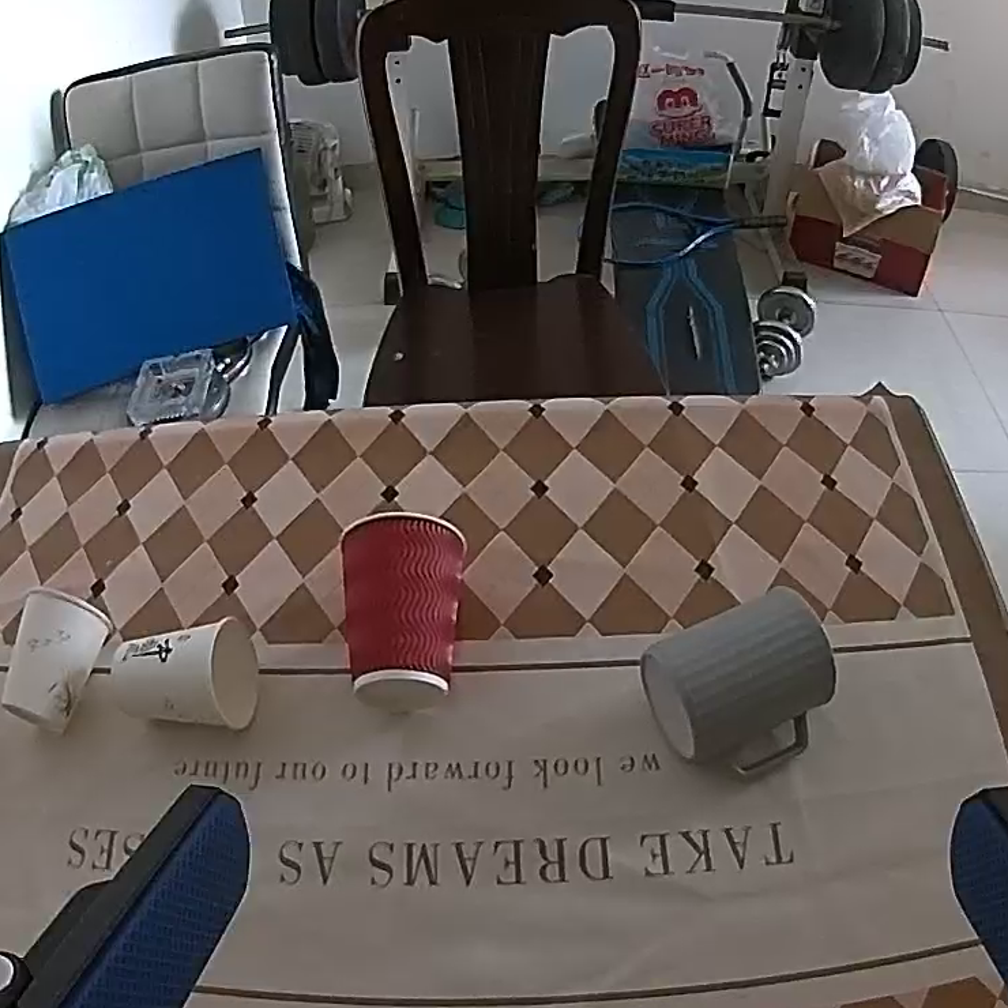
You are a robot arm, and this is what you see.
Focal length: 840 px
Suppose the grey ribbed mug moved straight down the image without any sideways drift. Would it end up in the left half of the frame?
Answer: No
Would shifting the red paper cup to the right, in the camera's view, reduce its clearance from the grey ribbed mug?
Answer: Yes
